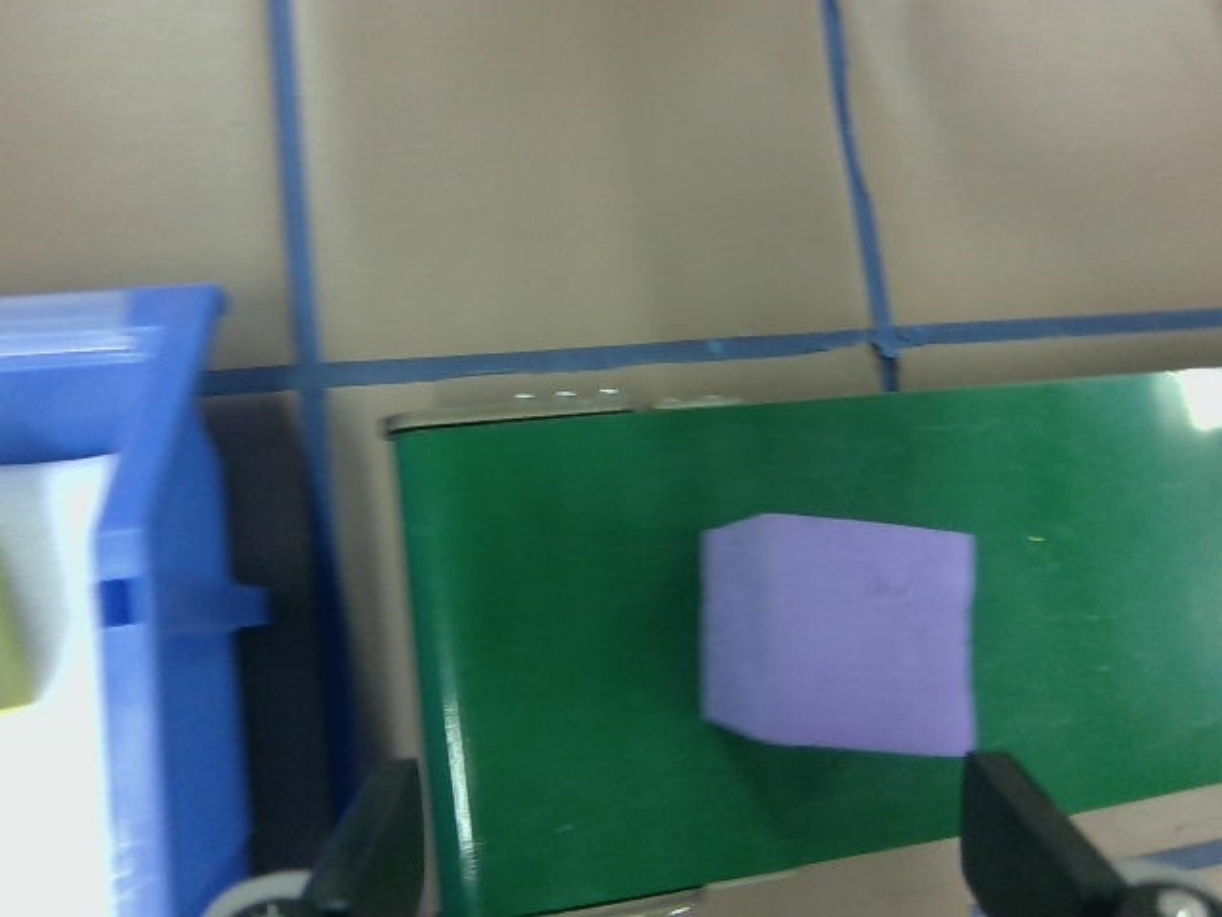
Operator: What width must the gripper clear to close on the purple block?
Robot: 8.2 centimeters
Operator: How much distance separates the camera from the purple block?
Robot: 26.0 centimeters
